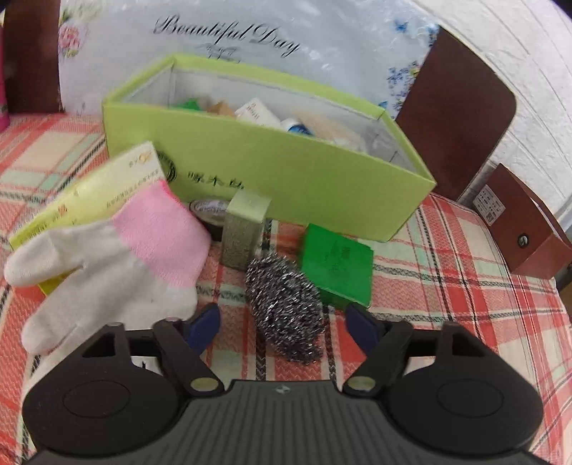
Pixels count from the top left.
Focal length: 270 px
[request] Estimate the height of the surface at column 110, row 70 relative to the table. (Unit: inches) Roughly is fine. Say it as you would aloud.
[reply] two inches
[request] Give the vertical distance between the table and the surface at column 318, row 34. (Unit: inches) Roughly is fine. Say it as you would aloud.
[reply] six inches
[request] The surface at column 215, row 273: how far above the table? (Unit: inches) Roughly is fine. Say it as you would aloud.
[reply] zero inches
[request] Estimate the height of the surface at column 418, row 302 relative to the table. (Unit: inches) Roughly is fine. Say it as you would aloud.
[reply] zero inches
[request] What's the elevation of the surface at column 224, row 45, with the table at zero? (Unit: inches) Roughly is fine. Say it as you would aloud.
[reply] four inches
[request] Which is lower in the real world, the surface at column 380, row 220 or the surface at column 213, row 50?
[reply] the surface at column 380, row 220
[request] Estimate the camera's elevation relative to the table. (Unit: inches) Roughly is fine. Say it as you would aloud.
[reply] seven inches
